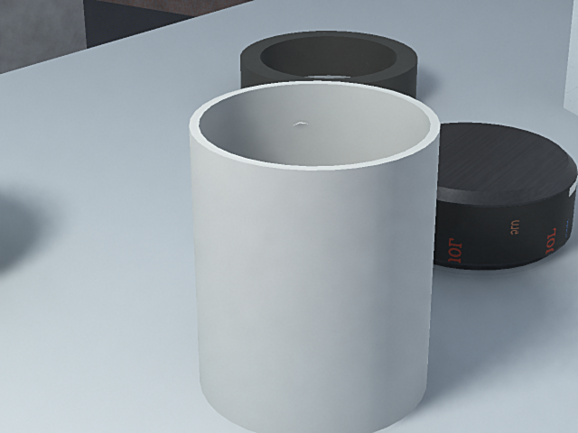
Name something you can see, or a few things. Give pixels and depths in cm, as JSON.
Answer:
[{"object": "can", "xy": [500, 197], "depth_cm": 47.9}]

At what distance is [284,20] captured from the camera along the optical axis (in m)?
0.82

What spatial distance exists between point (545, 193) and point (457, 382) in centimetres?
10.2

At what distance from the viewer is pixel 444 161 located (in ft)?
1.67

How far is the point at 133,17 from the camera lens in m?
4.24

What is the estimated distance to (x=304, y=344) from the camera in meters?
0.37

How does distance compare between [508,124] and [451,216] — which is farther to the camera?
[508,124]

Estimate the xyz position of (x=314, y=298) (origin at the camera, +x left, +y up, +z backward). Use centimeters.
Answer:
(-0.8, -2.5, -36.7)

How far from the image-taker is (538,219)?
0.49 metres

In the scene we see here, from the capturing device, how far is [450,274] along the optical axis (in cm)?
49.1

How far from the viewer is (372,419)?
0.39 metres

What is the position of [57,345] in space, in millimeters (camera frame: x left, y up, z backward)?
(84, -47, -443)

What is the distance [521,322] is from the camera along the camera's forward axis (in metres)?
0.46

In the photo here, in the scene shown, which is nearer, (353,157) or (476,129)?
(353,157)

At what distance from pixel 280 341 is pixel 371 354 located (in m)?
0.03

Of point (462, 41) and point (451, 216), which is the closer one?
point (451, 216)

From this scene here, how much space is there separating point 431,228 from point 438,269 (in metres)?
0.11

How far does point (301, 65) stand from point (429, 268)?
340mm
